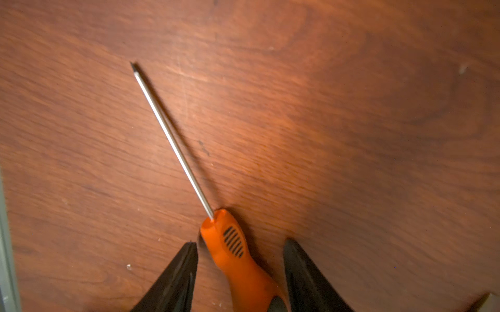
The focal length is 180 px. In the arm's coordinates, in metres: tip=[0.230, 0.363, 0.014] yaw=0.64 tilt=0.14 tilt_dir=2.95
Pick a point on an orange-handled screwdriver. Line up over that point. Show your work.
Orange-handled screwdriver: pixel (235, 259)
Where the gripper would land: (245, 254)
Offset right in the picture: about -0.004 m
Offset up in the picture: about 0.010 m, after correcting for the viewing angle (in raw pixels, the point is below the landing spot)
Picture right, in the arm's axes = (cos(yaw), sin(yaw)) = (cos(0.64), sin(0.64)) = (0.802, 0.597)
Picture up, in the arm's axes = (-sin(yaw), cos(yaw)) = (-0.597, 0.802)
Move = offset right * picture right + offset up * picture up = -0.004 * (0.802, 0.597) + 0.010 * (-0.597, 0.802) = (-0.009, 0.006) m
Target = tip + move = (0.230, 0.363) + (-0.009, 0.006) = (0.221, 0.369) m
Distance to move = sqrt((-0.009)^2 + 0.006^2) = 0.011 m
Already lined up (within 0.02 m)? 0.011 < 0.02, so yes
